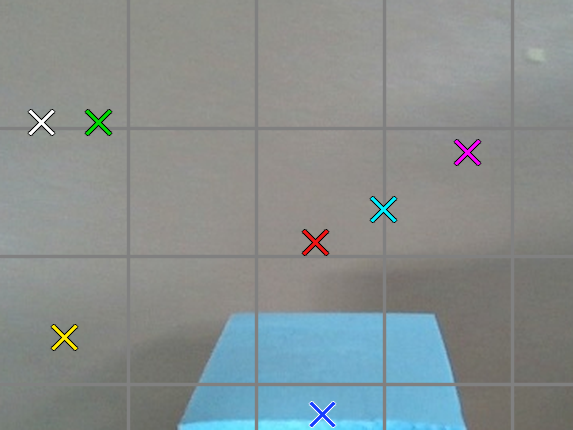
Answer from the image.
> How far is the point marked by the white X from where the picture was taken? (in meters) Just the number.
0.241
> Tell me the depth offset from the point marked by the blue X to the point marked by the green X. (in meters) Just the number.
0.122
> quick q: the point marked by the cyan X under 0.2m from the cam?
No.
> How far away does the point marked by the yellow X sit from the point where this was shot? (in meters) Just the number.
0.245
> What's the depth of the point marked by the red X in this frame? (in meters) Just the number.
0.243
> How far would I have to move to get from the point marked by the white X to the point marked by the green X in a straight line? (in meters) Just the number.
0.020
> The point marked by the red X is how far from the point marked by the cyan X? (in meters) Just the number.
0.030
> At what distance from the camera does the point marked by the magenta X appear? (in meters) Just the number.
0.240
